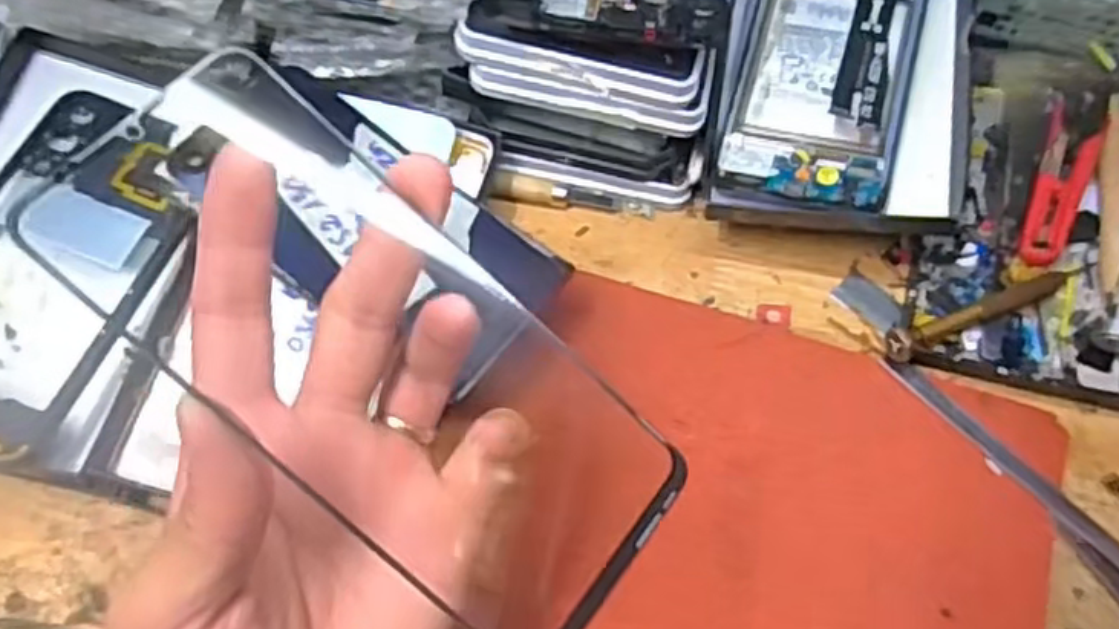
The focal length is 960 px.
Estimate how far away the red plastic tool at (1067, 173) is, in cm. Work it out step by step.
Edge pixels: (1066, 101), (1022, 266)
Real size across the line of sight ≈ 7.7 cm
Apparent size = √((1066 - 1022)² + (266 - 101)²) = 171 px
Distance = focal length × real size / apparent size = 960 × 7.7 / 171 = 43.2 cm
